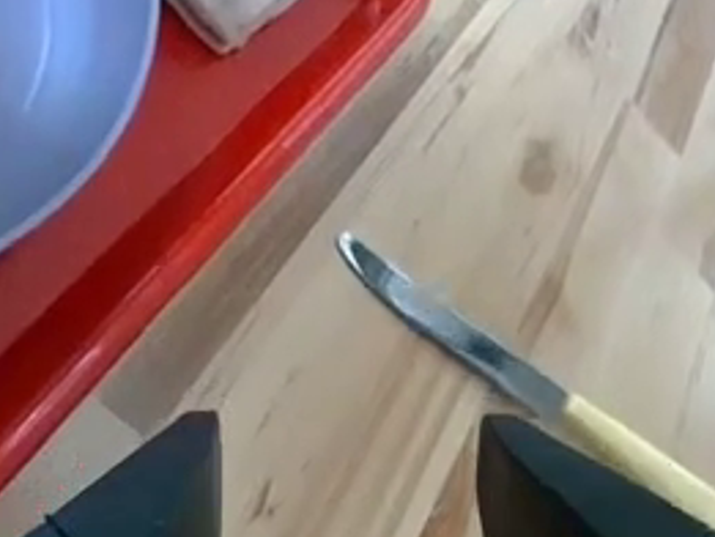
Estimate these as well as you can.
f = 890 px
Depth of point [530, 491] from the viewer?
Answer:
9.0 cm.
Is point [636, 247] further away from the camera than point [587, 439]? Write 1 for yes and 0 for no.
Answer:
1
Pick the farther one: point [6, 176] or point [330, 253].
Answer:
Point [330, 253].
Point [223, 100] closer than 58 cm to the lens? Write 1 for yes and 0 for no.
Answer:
1
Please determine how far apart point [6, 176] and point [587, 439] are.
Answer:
23.3 cm.
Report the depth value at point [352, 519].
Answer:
27.3 cm.
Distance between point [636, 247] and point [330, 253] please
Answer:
18.0 cm.
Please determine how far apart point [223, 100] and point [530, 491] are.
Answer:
24.4 cm.
